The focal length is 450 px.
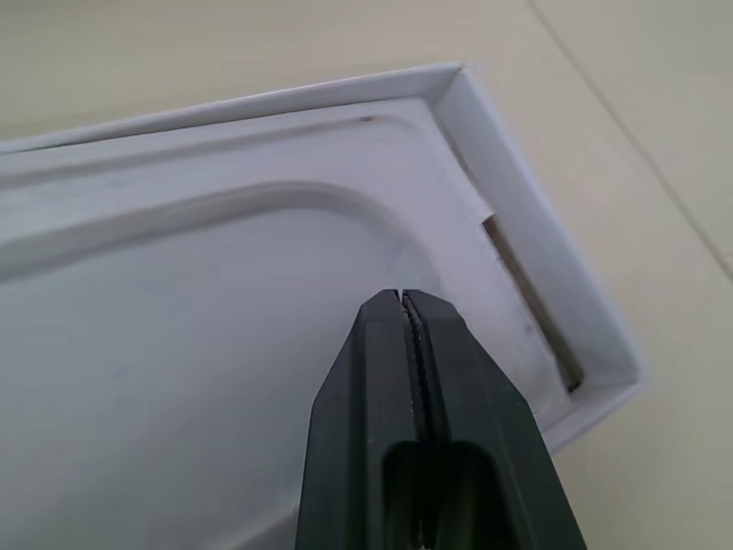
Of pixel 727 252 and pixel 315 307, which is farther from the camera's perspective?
pixel 727 252

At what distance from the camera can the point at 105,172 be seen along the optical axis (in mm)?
94

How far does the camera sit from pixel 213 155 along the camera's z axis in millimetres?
104

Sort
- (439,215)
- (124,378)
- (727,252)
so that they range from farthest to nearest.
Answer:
(727,252) → (439,215) → (124,378)

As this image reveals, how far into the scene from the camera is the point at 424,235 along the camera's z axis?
0.115m

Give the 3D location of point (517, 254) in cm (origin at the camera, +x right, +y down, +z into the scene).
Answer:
(4.2, -0.5, 12.2)

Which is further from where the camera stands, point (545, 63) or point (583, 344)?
point (545, 63)

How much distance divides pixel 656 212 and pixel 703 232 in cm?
2.1

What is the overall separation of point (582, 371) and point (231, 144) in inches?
3.97

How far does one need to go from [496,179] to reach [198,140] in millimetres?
78

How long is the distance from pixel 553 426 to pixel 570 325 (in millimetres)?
27

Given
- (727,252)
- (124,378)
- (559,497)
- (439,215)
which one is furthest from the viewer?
(727,252)

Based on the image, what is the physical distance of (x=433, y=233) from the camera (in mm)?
115

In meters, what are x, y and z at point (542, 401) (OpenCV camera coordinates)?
(0.043, 0.030, 0.106)

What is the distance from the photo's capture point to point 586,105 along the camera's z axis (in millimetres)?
169

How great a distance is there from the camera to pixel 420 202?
0.117 meters

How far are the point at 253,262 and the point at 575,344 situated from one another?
0.081 m

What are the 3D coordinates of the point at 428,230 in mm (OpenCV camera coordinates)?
(17, -11, 115)

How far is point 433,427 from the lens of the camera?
2.39 inches

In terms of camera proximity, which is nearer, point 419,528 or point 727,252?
point 419,528

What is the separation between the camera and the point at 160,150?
10.0 cm

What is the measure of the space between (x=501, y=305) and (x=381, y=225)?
0.036 m

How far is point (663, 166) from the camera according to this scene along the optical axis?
0.554 feet
